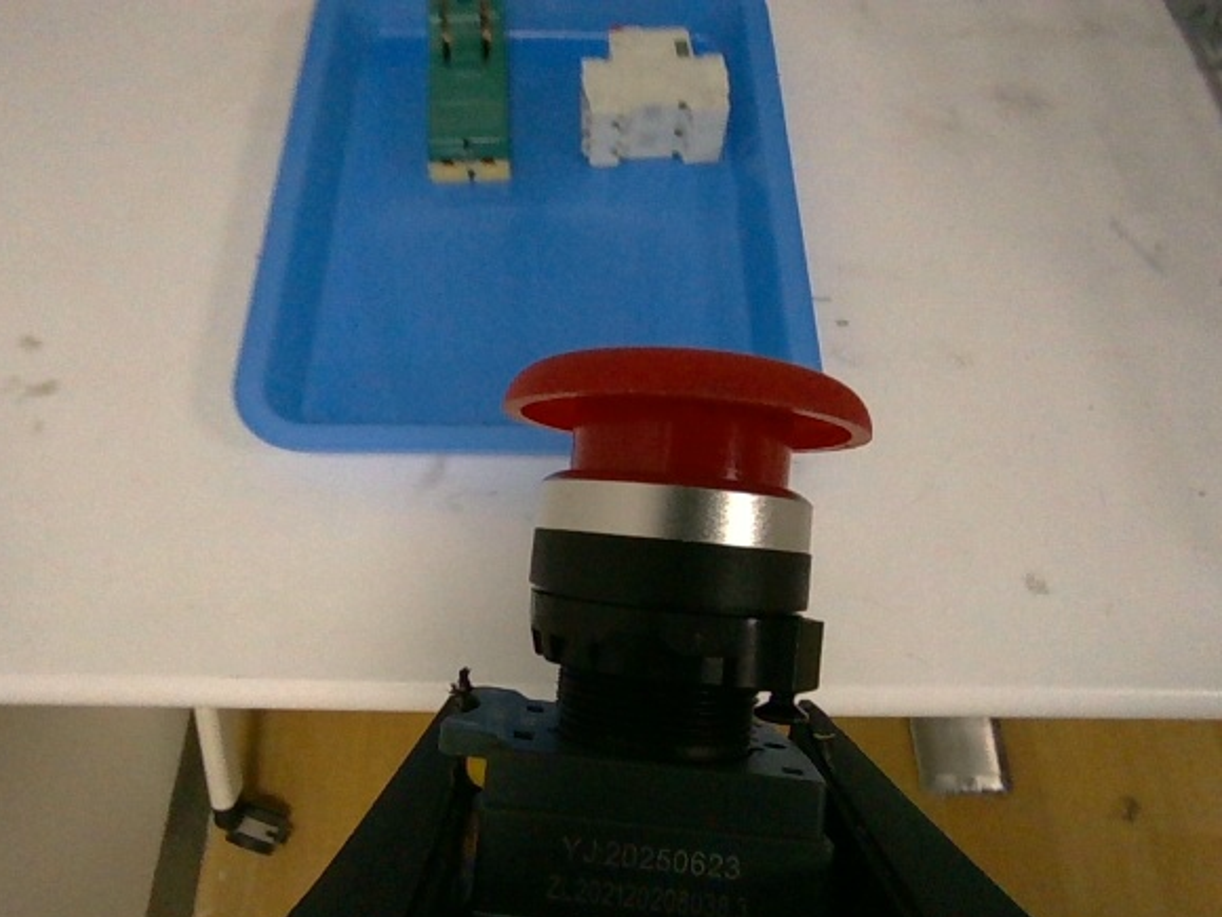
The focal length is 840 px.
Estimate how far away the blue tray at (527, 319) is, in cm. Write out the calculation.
Physical size ≈ 25.9 cm
Edge pixels: (266, 227), (799, 227)
Size in pixels = 799 − 266 = 533 px
Distance from the camera = focal length × physical size / size in pixels = 840 × 25.9 / 533 = 40.8 cm
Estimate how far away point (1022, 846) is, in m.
1.052
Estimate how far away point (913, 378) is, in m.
0.407
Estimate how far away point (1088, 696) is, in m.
0.343
